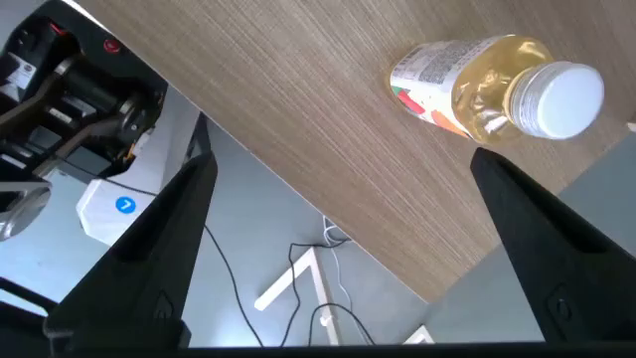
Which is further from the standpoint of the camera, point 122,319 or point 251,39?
point 251,39

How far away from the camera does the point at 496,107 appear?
190mm

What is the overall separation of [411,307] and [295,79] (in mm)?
1477

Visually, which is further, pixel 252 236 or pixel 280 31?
pixel 252 236

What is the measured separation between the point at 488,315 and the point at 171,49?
1.737 m

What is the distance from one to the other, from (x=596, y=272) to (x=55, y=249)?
141.4 cm

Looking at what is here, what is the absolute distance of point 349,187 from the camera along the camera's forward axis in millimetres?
364

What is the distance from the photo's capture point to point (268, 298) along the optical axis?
4.330ft

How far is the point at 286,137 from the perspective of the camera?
0.331m

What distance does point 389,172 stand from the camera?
366mm

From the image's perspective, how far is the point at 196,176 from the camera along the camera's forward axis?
0.349 feet

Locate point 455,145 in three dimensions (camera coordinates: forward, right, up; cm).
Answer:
(36.8, 15.7, 3.7)

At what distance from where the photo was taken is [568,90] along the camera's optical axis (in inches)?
6.35

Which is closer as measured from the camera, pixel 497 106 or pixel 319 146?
pixel 497 106

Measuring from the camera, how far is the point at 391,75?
31.3cm

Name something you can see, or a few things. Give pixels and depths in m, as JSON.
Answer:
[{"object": "juice bottle", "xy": [477, 85], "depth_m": 0.196}]

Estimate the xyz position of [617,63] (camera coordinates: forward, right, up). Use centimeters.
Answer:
(36.8, 34.2, 13.1)

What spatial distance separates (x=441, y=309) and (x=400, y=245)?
53.91 inches
